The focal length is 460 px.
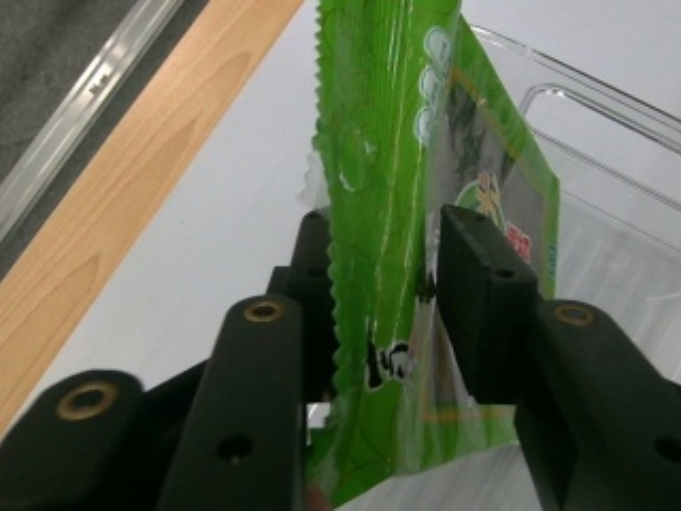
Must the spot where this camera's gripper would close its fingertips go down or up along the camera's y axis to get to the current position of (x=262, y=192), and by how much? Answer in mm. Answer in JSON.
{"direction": "up", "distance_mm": 26}

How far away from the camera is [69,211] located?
0.269m

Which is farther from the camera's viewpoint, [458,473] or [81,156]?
[81,156]

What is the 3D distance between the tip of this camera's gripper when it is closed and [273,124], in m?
0.148

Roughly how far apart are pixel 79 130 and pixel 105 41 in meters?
0.212

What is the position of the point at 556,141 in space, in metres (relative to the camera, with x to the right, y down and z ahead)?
(0.102, -0.054, 0.214)

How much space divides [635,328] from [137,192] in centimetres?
26.1

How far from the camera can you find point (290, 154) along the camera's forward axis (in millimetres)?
231

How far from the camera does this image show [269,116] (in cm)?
23.6

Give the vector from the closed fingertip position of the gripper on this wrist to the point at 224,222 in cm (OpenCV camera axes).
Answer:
(-6.7, -1.2, 12.3)

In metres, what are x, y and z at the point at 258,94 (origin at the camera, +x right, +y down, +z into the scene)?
(-0.042, -0.083, 0.239)

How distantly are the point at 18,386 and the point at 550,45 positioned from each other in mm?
327

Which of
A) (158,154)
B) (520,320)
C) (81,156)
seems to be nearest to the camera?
(520,320)

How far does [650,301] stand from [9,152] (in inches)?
47.82

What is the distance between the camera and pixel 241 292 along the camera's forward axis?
0.223 metres

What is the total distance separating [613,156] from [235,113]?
0.611 ft

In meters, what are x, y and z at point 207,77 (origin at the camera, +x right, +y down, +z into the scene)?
(-0.077, -0.103, 0.270)

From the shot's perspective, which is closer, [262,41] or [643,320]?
[643,320]

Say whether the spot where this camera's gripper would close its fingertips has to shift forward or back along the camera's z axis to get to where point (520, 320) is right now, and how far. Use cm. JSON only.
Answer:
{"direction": "back", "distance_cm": 3.1}

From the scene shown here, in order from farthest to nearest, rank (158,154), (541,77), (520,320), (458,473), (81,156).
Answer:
(81,156)
(158,154)
(541,77)
(458,473)
(520,320)

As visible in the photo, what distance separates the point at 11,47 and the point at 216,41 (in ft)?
3.594

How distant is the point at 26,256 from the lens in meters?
0.268

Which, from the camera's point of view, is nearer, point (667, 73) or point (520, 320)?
point (520, 320)

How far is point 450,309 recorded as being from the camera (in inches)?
3.61

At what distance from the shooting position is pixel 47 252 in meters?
0.267

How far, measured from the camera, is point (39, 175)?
1.010 m

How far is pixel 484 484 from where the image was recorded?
0.191 m
